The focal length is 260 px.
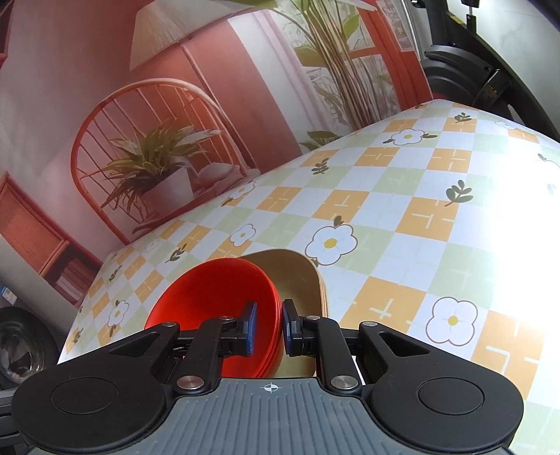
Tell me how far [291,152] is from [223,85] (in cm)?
22.7

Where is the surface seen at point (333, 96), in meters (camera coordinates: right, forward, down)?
(0.153, 0.524, -0.341)

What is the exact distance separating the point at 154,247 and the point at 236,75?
403mm

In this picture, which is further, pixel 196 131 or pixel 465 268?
pixel 196 131

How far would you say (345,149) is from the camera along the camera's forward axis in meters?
0.408

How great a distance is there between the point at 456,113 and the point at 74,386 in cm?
53.3

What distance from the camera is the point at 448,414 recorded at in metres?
0.038

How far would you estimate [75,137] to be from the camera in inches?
17.73

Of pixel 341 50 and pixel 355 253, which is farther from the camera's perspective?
pixel 341 50

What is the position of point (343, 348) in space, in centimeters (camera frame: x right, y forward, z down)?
(2.4, 7.4, 3.2)

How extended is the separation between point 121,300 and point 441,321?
47.5 cm

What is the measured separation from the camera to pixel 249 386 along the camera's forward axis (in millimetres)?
57

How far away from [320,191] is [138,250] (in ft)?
1.382

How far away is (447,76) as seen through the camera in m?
0.478

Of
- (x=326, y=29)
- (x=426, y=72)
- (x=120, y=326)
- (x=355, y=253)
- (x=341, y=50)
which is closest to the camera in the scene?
(x=355, y=253)

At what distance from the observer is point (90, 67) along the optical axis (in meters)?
0.368

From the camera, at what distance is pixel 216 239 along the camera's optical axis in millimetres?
397

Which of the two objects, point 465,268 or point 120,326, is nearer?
point 465,268

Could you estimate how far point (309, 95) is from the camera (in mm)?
521

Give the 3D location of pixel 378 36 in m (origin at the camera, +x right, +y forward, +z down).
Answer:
(0.262, 0.428, -0.486)

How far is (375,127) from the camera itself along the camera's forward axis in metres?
0.424

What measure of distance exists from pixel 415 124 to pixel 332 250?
11.54 inches

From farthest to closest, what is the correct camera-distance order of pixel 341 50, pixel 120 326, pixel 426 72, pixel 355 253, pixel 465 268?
1. pixel 426 72
2. pixel 341 50
3. pixel 120 326
4. pixel 355 253
5. pixel 465 268
